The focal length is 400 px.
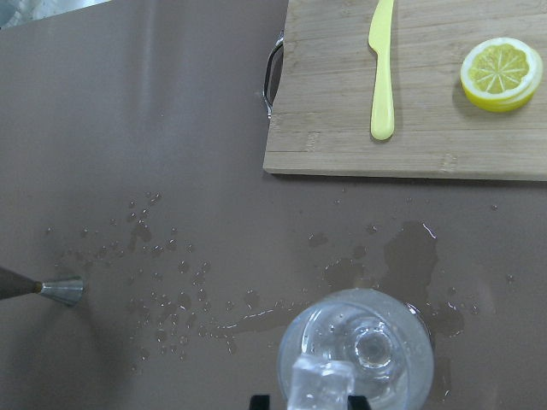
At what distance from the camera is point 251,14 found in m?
0.510

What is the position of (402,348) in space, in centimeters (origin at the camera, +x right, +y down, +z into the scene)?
(5.8, 6.5, 17.7)

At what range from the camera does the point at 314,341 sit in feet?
0.621

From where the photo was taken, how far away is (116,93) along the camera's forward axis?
57.6 cm

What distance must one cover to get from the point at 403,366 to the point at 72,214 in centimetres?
51.1

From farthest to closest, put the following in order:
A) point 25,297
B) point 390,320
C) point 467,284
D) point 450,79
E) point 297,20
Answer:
point 25,297
point 297,20
point 450,79
point 467,284
point 390,320

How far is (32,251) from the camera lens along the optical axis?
568 mm

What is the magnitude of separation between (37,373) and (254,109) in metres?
0.439

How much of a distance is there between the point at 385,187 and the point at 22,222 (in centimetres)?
52.9

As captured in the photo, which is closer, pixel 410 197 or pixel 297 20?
pixel 410 197

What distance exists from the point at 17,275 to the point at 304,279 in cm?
32.2

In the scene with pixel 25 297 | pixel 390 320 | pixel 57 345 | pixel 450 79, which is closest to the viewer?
pixel 390 320

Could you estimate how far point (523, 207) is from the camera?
0.340 metres

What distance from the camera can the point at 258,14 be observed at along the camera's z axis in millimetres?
505

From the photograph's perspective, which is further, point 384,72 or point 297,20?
point 297,20

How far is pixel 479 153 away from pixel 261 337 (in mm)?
271

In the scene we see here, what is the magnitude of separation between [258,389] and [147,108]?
0.385 m

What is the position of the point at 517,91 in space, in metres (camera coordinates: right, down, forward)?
(0.202, -0.093, 0.328)

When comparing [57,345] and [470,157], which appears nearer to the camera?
[470,157]

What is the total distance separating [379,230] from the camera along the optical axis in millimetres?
383

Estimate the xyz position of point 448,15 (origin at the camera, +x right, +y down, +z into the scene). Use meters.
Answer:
(0.171, -0.186, 0.389)

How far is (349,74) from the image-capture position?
415 mm

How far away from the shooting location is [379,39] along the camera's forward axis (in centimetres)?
40.6
